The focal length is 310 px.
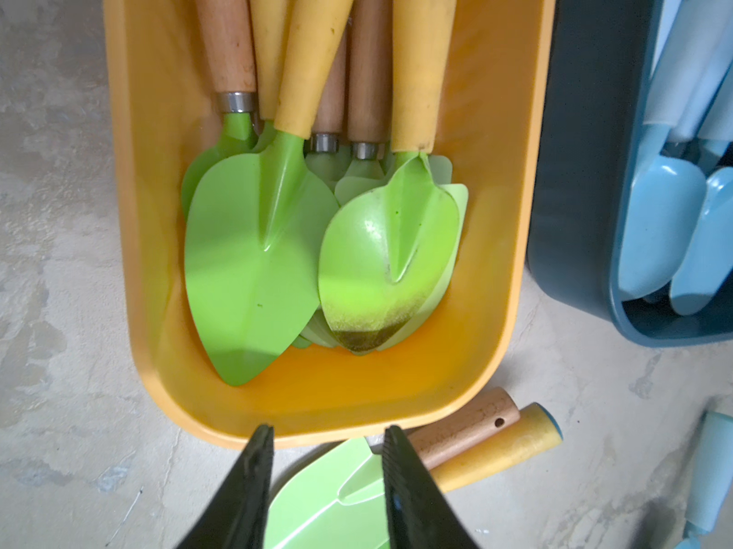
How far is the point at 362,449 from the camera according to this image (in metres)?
0.211

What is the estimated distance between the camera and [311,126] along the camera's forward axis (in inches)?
5.33

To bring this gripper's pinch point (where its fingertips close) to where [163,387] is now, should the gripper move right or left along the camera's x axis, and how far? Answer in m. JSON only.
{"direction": "left", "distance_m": 0.064}

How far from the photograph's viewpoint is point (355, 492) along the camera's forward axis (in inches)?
8.30

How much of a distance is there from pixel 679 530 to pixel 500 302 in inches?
16.74

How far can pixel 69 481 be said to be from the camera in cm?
15.8

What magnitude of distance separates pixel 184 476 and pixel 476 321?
191 millimetres

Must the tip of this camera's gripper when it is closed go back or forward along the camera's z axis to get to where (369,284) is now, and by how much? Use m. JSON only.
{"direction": "forward", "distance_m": 0.051}

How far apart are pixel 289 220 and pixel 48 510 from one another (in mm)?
205

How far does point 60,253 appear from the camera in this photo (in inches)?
5.49

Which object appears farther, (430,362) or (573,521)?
(573,521)

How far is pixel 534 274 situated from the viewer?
22.8 cm

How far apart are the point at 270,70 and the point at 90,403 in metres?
0.188

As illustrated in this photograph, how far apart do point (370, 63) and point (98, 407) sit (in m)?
0.220

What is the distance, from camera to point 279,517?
0.637 feet

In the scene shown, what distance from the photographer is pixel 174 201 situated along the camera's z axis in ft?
0.416

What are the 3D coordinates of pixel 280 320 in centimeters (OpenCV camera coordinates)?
(-4.2, 2.1, 14.7)

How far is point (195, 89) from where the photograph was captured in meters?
0.142

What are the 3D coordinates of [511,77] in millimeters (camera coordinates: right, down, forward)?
(64, -83, 144)

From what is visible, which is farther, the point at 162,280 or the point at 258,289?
the point at 258,289

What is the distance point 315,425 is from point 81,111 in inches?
6.91

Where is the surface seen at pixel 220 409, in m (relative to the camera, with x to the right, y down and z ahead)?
(-0.061, 0.053, 0.124)

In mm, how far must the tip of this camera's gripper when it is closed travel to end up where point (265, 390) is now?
62

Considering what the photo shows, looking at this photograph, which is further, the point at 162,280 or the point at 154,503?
the point at 154,503

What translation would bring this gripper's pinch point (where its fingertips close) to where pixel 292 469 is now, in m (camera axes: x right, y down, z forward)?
(-0.040, 0.071, 0.105)

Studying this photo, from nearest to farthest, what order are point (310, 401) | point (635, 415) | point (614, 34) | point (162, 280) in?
point (162, 280), point (310, 401), point (614, 34), point (635, 415)

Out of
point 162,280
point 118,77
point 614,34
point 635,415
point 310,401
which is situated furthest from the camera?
point 635,415
